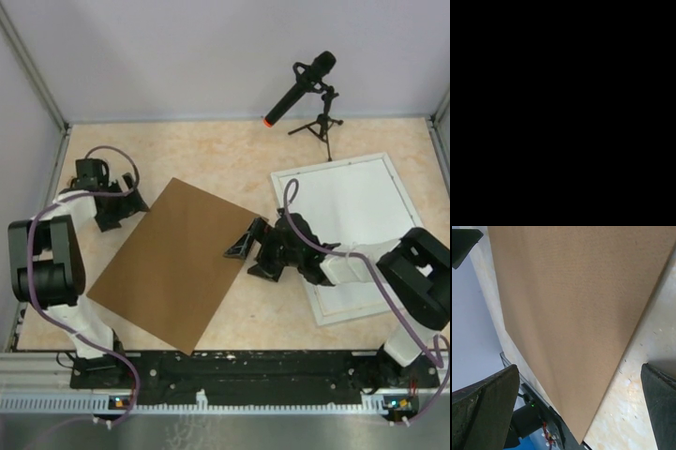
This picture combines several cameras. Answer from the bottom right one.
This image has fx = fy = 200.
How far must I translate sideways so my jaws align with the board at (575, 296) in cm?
0.6 centimeters left

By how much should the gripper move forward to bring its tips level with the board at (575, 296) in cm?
7.1 centimeters

